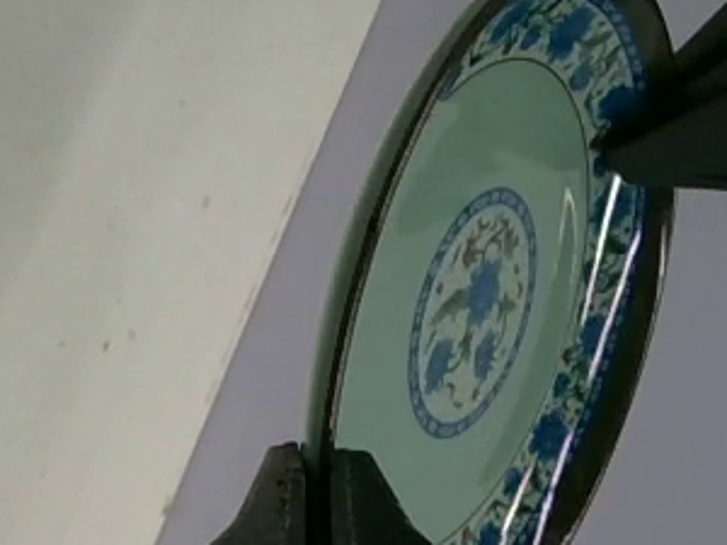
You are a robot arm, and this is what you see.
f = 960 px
- distance from camera to the point at (x=473, y=224): 201mm
- true distance the point at (x=352, y=44) to the point at (x=640, y=182): 505mm
- camera distance the point at (x=49, y=526) minus the point at (x=369, y=396): 304mm
- Distance (the point at (x=49, y=526), the point at (x=238, y=52)): 270mm
- the point at (x=352, y=44) distance from viewpoint: 709mm
- the point at (x=10, y=483) depth (from camera): 428mm
- camera-to-point at (x=238, y=52) distance: 516mm
- distance camera to the point at (x=640, y=182): 231mm
